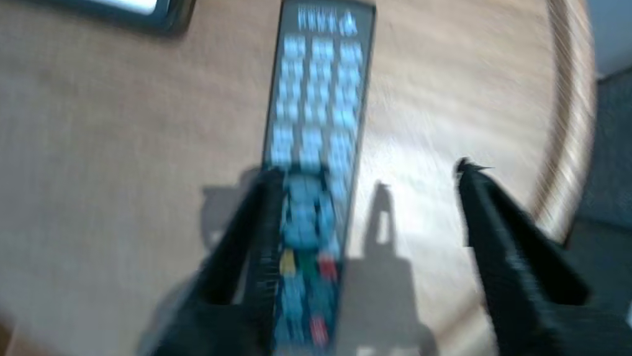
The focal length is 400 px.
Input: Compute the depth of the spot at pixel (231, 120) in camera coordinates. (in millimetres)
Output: Its depth is about 226 mm.
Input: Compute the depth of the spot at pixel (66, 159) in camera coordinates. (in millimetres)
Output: Its depth is about 228 mm.
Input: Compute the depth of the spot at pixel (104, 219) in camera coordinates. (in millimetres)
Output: Its depth is about 228 mm.
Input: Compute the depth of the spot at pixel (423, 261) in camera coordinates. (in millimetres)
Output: Its depth is about 225 mm.
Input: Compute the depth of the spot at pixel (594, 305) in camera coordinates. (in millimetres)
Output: Its depth is about 68 mm.
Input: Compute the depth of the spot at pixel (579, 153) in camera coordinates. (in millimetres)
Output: Its depth is about 215 mm.
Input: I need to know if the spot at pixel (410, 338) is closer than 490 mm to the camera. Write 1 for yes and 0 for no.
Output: 1
